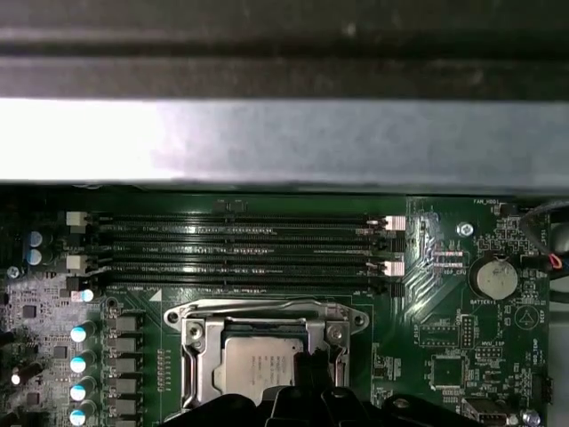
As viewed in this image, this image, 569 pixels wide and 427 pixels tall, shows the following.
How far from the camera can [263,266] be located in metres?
0.18

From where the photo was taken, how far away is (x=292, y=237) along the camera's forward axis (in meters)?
0.18

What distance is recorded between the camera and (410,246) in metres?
0.18

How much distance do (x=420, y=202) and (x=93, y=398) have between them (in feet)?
0.64

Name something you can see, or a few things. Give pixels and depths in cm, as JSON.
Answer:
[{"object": "green board", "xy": [444, 310], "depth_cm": 17.7}, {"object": "coin battery", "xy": [493, 277], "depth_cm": 17.0}]

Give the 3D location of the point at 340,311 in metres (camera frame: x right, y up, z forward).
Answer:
(0.029, -0.046, 0.174)

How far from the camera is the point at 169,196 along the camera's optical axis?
0.585 ft

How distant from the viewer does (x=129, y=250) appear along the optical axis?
177 mm

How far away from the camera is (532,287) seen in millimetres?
176

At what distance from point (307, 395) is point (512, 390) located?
135 mm

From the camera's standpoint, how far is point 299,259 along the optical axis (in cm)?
17.6

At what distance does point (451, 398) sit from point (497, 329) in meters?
0.04

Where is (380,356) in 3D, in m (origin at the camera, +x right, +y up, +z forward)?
(0.049, -0.069, 0.177)

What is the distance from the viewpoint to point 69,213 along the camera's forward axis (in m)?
0.16

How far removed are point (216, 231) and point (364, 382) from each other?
107 millimetres
